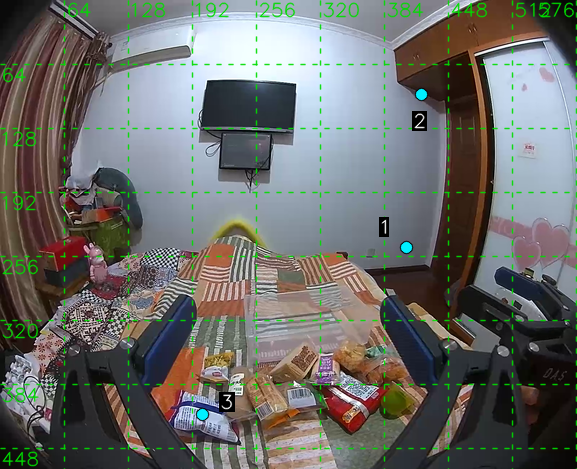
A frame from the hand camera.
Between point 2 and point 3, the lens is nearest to point 3.
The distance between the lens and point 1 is 7 ft.
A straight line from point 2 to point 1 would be 6 ft long.
